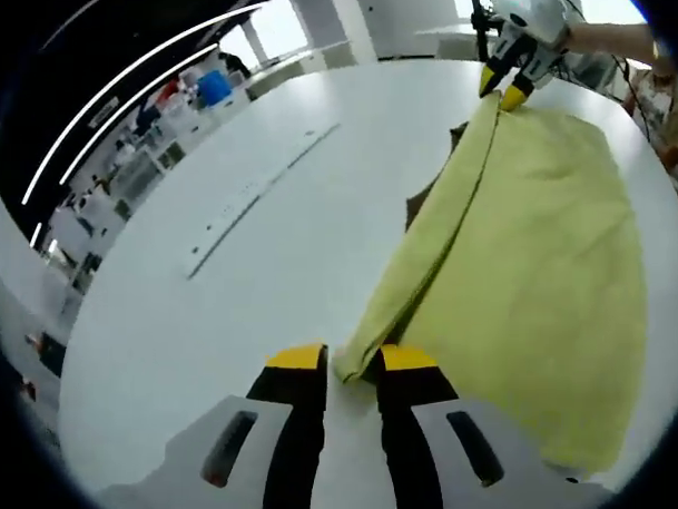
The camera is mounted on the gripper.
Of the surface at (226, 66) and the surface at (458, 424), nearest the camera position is the surface at (458, 424).
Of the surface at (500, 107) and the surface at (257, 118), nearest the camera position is the surface at (500, 107).
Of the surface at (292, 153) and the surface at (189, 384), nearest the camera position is the surface at (189, 384).
